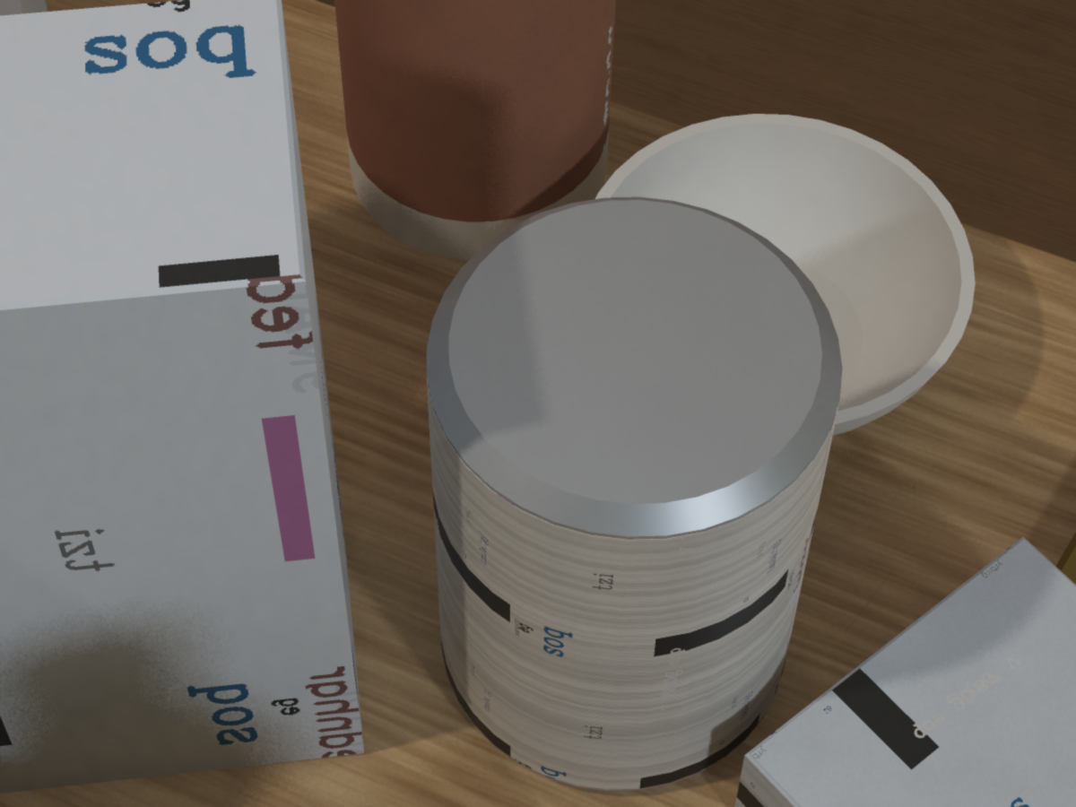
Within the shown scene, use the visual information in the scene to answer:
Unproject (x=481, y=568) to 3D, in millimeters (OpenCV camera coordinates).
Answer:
(-10, 30, 420)

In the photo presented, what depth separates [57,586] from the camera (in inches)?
16.08

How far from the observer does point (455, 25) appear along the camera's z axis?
48.6 cm

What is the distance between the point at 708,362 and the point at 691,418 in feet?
0.04

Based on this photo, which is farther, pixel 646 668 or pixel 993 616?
pixel 993 616

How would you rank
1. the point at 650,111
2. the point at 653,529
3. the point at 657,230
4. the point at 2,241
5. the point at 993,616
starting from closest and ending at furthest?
the point at 2,241, the point at 653,529, the point at 657,230, the point at 993,616, the point at 650,111

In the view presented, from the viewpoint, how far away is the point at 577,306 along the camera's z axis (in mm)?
409

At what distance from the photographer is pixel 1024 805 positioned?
0.44m

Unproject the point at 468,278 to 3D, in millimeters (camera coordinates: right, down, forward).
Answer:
(-13, -23, 413)

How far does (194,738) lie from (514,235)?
127 mm

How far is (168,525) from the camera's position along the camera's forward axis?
0.40 metres

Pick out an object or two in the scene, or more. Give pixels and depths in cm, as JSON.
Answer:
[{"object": "can", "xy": [625, 484], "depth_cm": 38.8}]

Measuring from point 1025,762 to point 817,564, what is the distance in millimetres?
76

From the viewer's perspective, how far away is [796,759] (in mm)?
448

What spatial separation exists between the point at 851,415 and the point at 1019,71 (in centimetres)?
141.3

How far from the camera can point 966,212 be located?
5.771ft

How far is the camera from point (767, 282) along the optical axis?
41.2 centimetres
